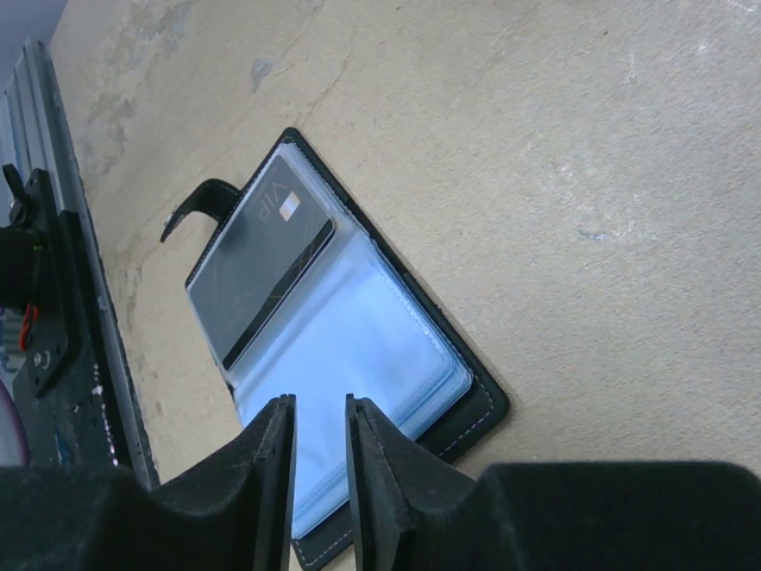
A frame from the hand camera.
Measure the gap from the fingertips to the black card holder at pixel (x=464, y=425).
A. 7.8 cm B. 4.9 cm C. 3.0 cm D. 12.6 cm
=> B
Measure the gap from the fingertips to the black credit card at pixel (x=278, y=234).
A. 9.1 cm B. 4.7 cm
=> A
